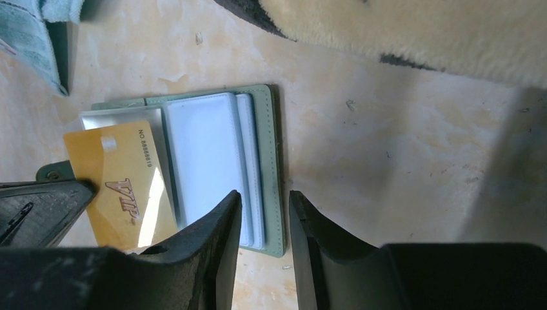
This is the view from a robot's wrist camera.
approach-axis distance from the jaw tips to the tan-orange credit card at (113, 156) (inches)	1.4
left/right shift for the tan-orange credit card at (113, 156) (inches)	3.9 left
